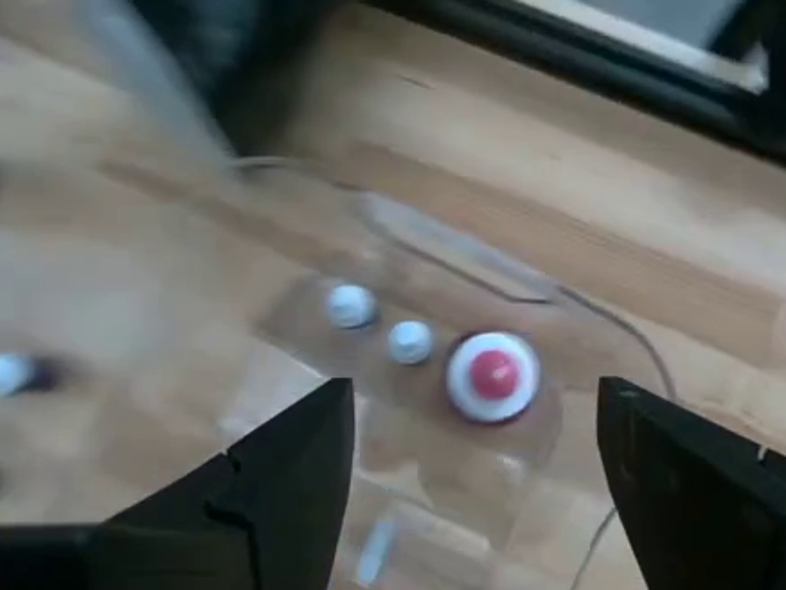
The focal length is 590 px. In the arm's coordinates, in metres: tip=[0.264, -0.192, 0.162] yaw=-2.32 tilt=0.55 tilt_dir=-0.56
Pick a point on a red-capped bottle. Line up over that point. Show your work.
Red-capped bottle: pixel (491, 375)
Going straight down, the gripper lands at: (493, 406)
Gap right in the image ≈ 0.000 m
Gap up in the image ≈ 0.011 m
Image right, in the arm's axes = (cos(yaw), sin(yaw)) = (cos(-2.32), sin(-2.32)) = (-0.681, -0.732)
Image up, in the arm's axes = (-sin(yaw), cos(yaw)) = (0.732, -0.681)
Move = gap right × image right + gap up × image up = 0.000 × (-0.681, -0.732) + 0.011 × (0.732, -0.681) = (0.008, -0.007) m
Target = tip + move = (0.264, -0.192) + (0.008, -0.007) = (0.272, -0.199) m
Length of the move = √(0.008² + (-0.007)²) = 0.011 m
Lined up already (within 0.02 m)? 0.011 < 0.02, so yes
